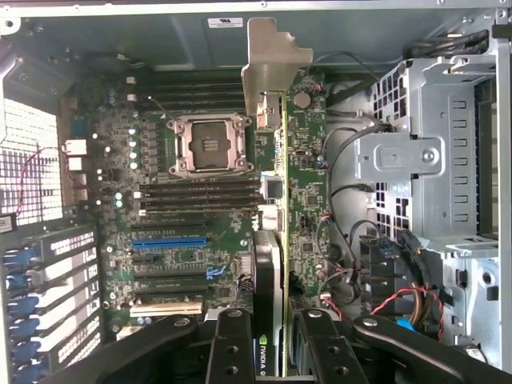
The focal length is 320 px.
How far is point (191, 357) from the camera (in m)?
0.095
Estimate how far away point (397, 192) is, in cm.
34.3
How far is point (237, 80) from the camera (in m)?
0.378
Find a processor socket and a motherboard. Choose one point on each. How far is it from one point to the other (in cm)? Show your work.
Processor socket: at (209, 140), depth ≈ 38.0 cm
Motherboard: at (177, 198), depth ≈ 38.1 cm
Offset in the image plane ≈ 8.0 cm
Depth offset = 38.1 − 38.0 = 0.1 cm
Distance = √(offset in the image plane² + depth offset²) = √(8.0² + 0.1²) = 8.0 cm
